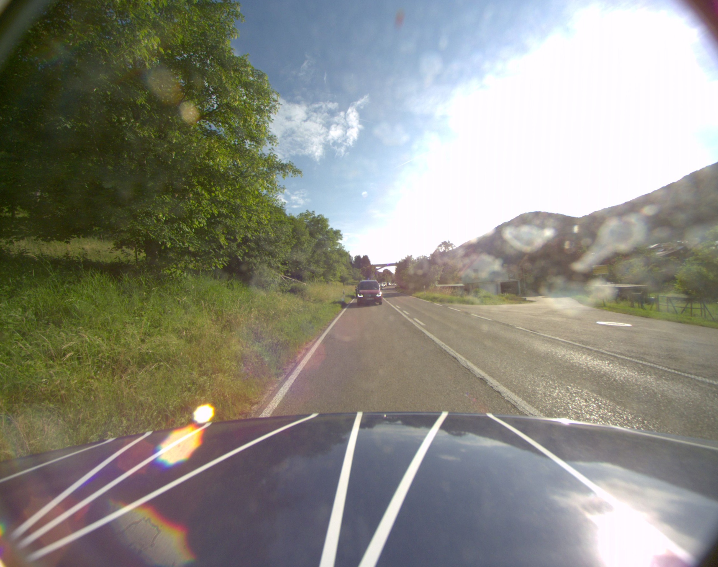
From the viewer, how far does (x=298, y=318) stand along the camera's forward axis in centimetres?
1108

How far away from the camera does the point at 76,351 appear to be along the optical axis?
4.02m

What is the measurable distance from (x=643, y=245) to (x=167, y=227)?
95.2m

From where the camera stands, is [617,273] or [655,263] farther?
[617,273]

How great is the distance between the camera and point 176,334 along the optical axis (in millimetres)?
5835

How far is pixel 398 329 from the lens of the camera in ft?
28.9

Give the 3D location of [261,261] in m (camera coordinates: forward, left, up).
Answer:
(13.98, 5.46, 1.39)

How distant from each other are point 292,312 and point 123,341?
6.67 meters

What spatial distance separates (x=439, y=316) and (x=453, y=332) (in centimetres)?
364

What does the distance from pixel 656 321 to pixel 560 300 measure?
17782 millimetres

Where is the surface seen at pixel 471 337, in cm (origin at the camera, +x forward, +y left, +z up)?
(716, -314, -146)

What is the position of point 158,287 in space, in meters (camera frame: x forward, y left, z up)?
(7.65, 6.14, -0.04)

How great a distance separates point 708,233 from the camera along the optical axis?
27.0m

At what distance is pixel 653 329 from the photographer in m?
8.49

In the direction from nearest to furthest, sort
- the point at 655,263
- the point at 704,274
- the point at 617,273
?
the point at 704,274 < the point at 655,263 < the point at 617,273

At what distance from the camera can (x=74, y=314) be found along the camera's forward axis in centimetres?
476

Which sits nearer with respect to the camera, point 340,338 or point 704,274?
point 340,338

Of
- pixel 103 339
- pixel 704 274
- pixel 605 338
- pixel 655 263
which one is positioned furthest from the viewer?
pixel 655 263

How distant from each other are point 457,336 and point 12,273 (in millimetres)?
10972

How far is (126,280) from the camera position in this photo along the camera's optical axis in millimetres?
7077

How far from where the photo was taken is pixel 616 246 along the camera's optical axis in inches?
2635

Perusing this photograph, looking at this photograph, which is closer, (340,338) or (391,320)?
(340,338)

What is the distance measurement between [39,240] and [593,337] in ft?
48.4
